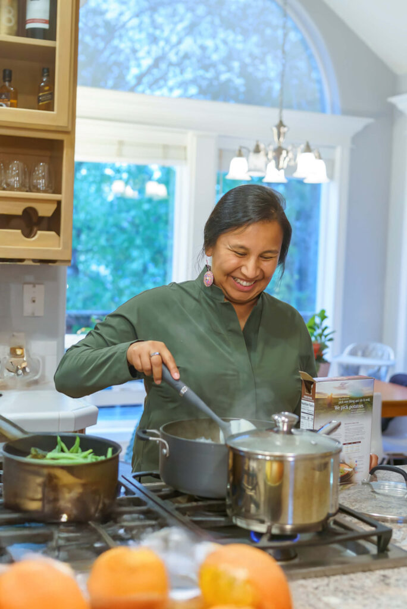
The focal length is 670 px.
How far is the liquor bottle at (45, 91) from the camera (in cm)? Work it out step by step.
Edges: (45, 67), (45, 110)
Physical span ≈ 16.8 cm
Span in pixels = 110 - 67 = 43 px
Distance from the camera = focal length * physical span / span in pixels = 670 * 16.8 / 43 = 261.8 cm
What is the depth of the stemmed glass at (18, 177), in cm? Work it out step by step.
Edges: (16, 160), (16, 191)
Physical span ≈ 12.1 cm
Span in pixels = 191 - 160 = 31 px
Distance from the camera = focal length * physical span / span in pixels = 670 * 12.1 / 31 = 261.5 cm
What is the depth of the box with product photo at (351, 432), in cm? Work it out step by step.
Edges: (353, 377), (353, 482)
Physical span ≈ 21.1 cm
Span in pixels = 482 - 377 = 105 px
Distance from the camera = focal length * physical span / span in pixels = 670 * 21.1 / 105 = 134.6 cm
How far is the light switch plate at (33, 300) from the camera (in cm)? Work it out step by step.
Edges: (33, 283), (33, 317)
Physical span ≈ 14.6 cm
Span in pixels = 317 - 283 = 34 px
Distance from the camera = focal length * physical span / span in pixels = 670 * 14.6 / 34 = 287.7 cm
